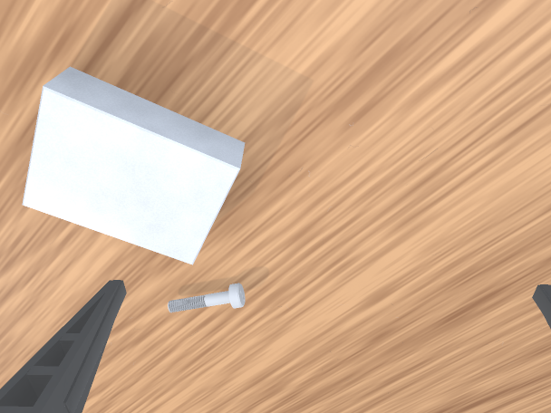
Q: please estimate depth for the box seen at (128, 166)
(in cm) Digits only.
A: 19.7
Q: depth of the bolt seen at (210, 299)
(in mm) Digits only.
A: 272
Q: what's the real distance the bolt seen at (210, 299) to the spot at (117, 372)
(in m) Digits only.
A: 0.124
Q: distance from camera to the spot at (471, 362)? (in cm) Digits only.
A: 31.9
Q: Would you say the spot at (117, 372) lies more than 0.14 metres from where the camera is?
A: yes
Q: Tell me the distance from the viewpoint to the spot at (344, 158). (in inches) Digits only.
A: 8.9
